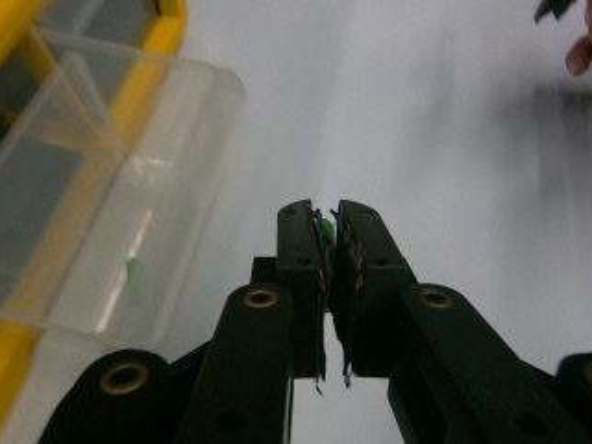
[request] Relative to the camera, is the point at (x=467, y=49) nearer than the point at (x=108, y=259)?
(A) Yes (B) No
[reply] B
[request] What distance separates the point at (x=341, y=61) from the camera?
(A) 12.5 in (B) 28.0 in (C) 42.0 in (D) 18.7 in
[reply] A
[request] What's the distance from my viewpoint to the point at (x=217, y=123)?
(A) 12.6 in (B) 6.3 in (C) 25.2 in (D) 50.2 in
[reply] B
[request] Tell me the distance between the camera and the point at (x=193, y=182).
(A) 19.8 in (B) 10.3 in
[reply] B
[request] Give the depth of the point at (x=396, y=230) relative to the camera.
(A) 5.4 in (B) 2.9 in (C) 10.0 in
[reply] C
